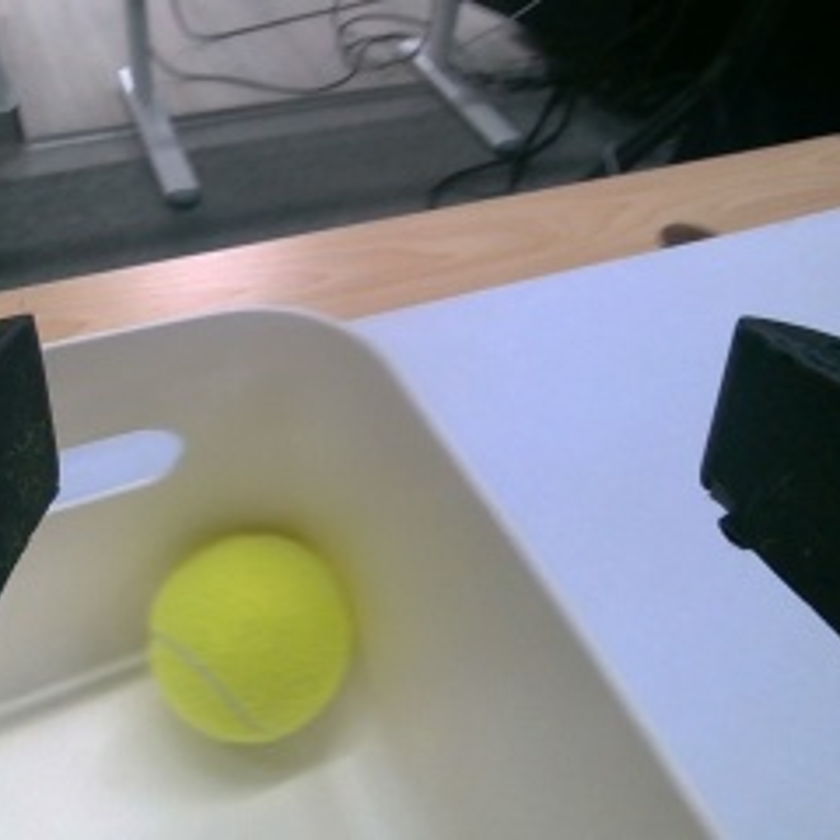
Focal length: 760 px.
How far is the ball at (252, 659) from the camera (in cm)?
23.5
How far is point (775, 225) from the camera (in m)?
0.505
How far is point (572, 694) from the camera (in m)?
0.151
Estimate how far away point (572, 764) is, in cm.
15.8
